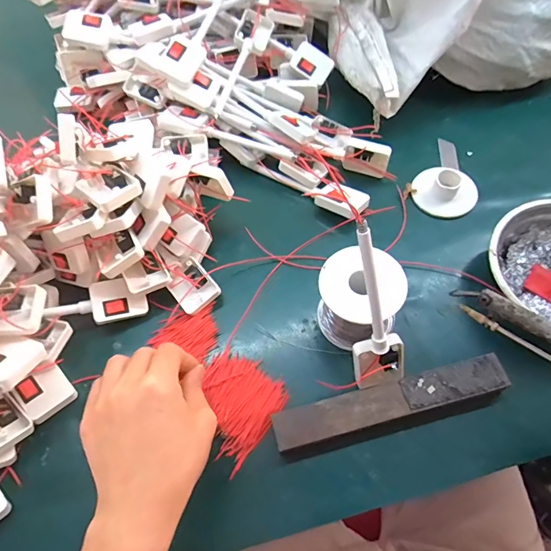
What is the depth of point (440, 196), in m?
0.41
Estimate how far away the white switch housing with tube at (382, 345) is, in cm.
28.3
